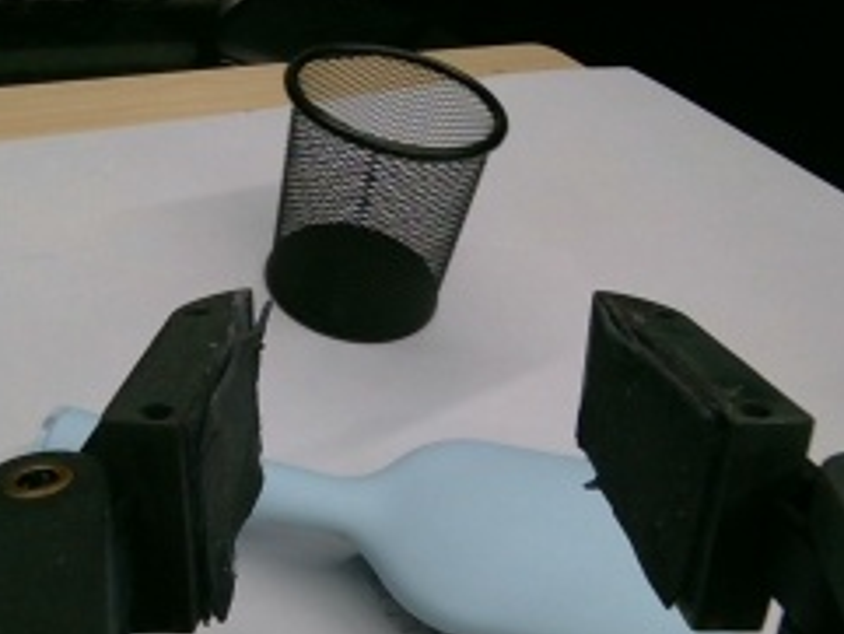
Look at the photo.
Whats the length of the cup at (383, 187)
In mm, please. 126 mm.
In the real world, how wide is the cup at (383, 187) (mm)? Around 75 mm, I'd say.
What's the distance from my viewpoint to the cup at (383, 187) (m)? Its depth is about 0.284 m.
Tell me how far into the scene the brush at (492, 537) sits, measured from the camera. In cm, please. That's 23.0 cm.
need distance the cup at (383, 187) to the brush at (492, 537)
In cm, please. I get 13.4 cm.
